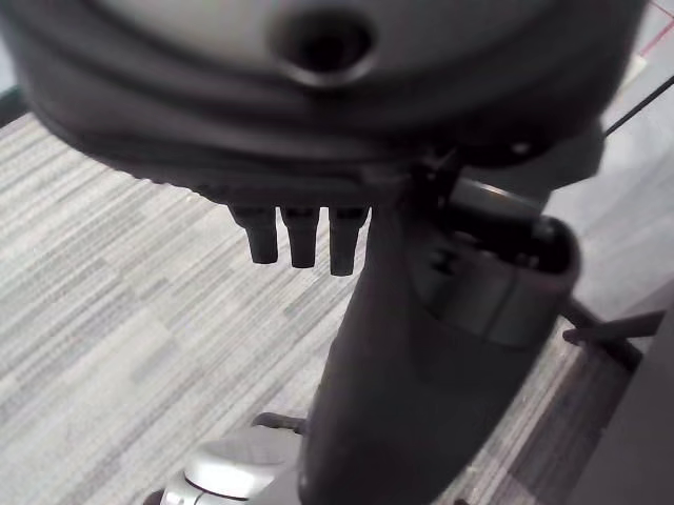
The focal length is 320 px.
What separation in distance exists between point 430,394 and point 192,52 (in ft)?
0.229

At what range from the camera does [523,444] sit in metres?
0.618

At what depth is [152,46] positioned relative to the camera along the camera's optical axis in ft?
0.144

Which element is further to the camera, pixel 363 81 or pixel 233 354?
pixel 233 354

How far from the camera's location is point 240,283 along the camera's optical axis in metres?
0.631

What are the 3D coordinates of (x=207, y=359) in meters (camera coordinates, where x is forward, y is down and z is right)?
(0.579, 0.173, -0.238)

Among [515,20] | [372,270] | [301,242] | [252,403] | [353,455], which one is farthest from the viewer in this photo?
[252,403]

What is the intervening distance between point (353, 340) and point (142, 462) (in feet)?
2.069

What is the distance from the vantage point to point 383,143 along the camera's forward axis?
0.170ft

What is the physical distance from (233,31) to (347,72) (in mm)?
16

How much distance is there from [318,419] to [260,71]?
8.6 centimetres

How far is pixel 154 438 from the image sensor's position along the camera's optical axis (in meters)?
0.530

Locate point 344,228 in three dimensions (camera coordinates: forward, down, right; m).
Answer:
(0.145, -0.016, 0.003)

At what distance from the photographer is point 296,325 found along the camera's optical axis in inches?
24.00

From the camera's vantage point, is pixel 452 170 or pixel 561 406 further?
pixel 561 406

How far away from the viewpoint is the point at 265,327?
605 millimetres

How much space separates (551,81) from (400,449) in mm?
77

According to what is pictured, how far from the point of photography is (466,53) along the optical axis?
0.042 metres

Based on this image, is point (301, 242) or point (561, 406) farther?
point (561, 406)

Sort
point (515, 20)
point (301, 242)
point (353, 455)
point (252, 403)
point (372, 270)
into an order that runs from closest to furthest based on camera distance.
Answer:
point (515, 20)
point (372, 270)
point (353, 455)
point (301, 242)
point (252, 403)

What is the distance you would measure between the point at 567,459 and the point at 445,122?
2.704ft

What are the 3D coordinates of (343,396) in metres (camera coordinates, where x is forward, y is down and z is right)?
(0.076, 0.032, 0.001)

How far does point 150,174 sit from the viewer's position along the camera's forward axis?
61 millimetres
